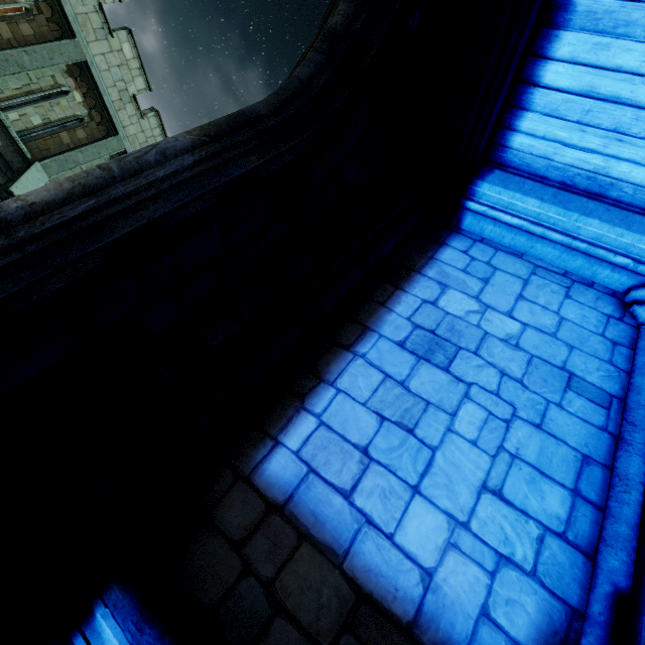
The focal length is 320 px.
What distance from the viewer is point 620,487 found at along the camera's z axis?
2.25 meters

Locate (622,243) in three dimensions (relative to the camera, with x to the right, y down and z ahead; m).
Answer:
(3.13, -0.83, 3.36)

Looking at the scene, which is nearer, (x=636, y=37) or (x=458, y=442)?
(x=458, y=442)

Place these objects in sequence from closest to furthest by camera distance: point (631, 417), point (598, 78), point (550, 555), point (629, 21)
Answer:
point (550, 555)
point (631, 417)
point (629, 21)
point (598, 78)

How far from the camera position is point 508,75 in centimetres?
332

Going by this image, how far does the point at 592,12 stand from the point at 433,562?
4773mm

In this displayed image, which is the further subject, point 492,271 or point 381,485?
point 492,271

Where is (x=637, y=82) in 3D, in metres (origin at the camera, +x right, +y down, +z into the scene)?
(2.96, -2.26, 3.04)

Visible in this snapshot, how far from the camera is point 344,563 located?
201cm

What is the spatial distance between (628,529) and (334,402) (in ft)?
6.81

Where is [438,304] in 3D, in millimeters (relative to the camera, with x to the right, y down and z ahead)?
(1208, -183, 3348)

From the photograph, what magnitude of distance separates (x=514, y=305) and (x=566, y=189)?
1.78 meters

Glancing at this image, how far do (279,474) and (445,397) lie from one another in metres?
1.47

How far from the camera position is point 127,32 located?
1260cm

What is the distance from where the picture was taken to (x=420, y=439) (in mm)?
2486

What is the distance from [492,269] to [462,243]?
1.70ft

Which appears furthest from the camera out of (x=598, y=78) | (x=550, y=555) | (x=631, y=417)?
(x=598, y=78)

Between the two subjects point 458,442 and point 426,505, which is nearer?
point 426,505

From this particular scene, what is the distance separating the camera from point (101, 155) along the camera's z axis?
45.5 ft

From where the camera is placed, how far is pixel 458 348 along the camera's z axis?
3016mm

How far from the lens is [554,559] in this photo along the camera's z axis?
204 cm

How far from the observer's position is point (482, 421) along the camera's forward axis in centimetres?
258

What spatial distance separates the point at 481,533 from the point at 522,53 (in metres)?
4.48
